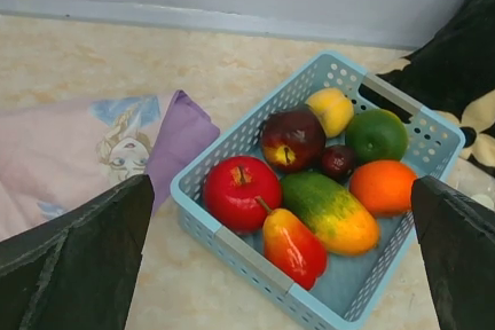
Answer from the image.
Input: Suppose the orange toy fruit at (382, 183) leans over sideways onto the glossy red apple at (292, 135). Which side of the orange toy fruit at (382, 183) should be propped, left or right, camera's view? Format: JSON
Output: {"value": "left"}
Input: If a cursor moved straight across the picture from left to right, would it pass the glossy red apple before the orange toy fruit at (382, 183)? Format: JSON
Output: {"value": "yes"}
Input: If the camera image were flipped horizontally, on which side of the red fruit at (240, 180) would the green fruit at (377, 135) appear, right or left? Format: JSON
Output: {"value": "left"}
